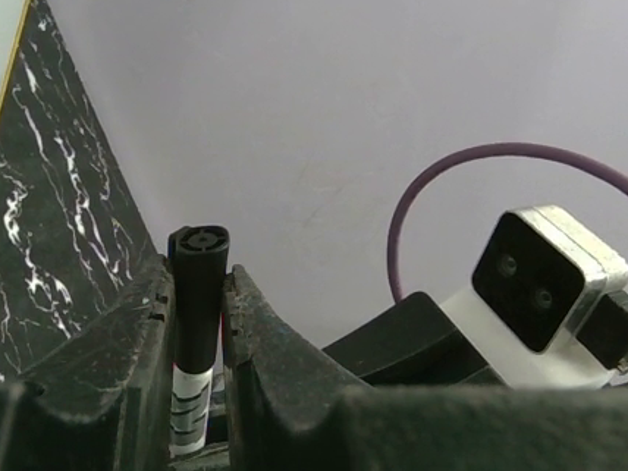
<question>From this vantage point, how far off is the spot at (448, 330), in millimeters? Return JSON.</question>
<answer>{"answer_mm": 239}</answer>
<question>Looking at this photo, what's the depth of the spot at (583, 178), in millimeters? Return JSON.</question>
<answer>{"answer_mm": 703}</answer>
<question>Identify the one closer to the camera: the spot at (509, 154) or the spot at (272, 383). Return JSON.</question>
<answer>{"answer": "spot at (272, 383)"}</answer>
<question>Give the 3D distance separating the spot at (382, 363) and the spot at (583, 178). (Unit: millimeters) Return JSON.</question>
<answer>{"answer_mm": 545}</answer>
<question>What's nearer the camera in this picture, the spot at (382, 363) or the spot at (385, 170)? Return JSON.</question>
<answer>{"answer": "spot at (382, 363)"}</answer>
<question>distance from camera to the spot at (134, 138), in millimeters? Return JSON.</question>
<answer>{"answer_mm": 754}</answer>
